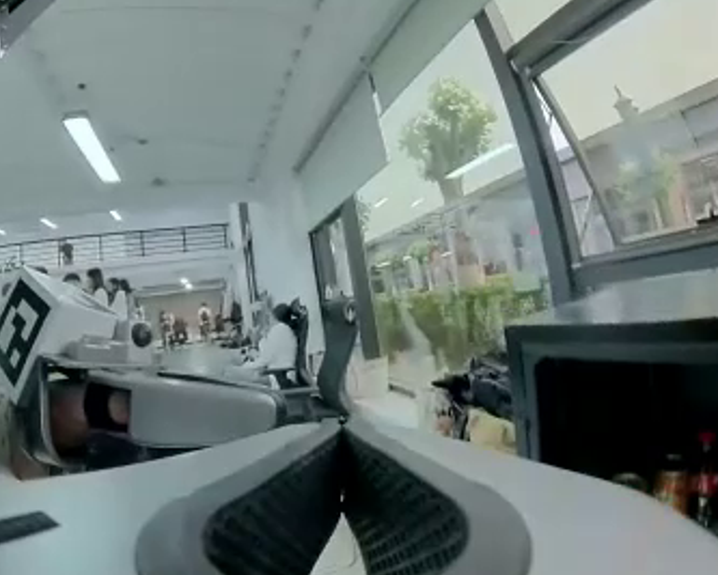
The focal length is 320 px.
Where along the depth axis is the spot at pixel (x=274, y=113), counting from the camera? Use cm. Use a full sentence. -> The spot at pixel (x=274, y=113) has a depth from the camera of 267 cm.
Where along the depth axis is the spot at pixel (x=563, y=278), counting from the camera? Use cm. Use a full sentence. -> The spot at pixel (x=563, y=278) has a depth from the camera of 103 cm.
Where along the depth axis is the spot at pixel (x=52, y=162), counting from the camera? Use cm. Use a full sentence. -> The spot at pixel (x=52, y=162) has a depth from the camera of 226 cm.
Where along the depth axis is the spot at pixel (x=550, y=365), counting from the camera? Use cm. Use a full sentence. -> The spot at pixel (x=550, y=365) has a depth from the camera of 32 cm.
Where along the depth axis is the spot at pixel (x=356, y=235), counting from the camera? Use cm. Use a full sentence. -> The spot at pixel (x=356, y=235) has a depth from the camera of 246 cm.
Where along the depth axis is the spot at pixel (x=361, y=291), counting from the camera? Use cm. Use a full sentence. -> The spot at pixel (x=361, y=291) has a depth from the camera of 243 cm.
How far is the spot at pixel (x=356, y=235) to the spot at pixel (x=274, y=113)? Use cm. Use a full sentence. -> From the spot at pixel (x=356, y=235) to the spot at pixel (x=274, y=113) it is 143 cm.
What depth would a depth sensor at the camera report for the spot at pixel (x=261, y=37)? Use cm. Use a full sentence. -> From the lens, the spot at pixel (x=261, y=37) is about 174 cm away.
